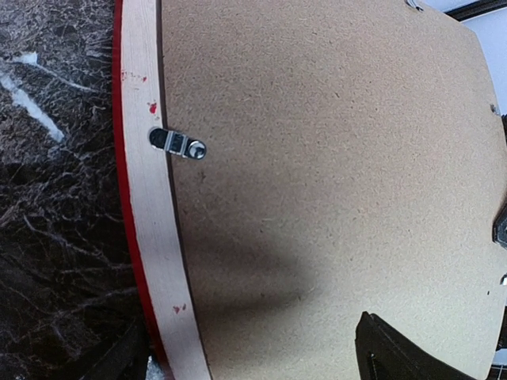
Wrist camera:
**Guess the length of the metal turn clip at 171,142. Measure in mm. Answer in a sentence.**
I'd say 26 mm.

